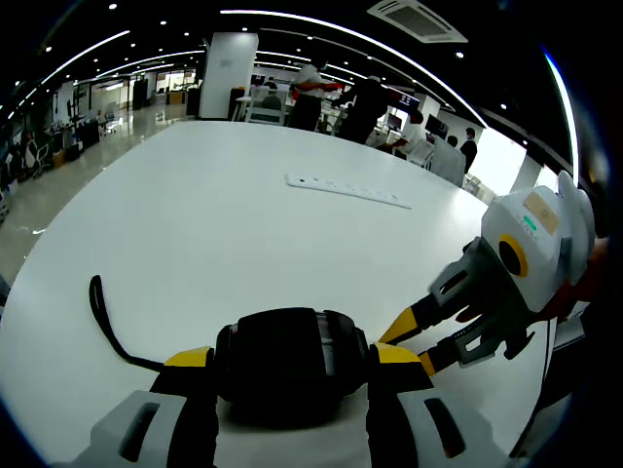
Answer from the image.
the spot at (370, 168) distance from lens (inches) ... 22.7
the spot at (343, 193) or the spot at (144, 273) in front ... spot at (144, 273)
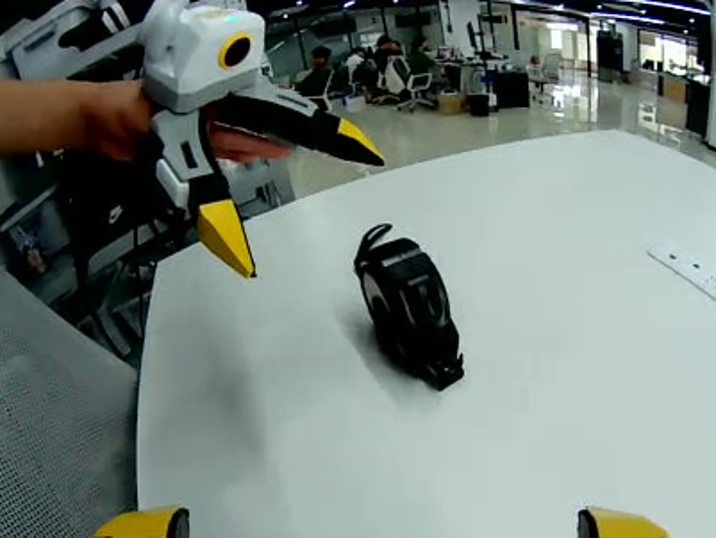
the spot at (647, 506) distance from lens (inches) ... 5.8
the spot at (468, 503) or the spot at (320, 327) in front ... spot at (468, 503)
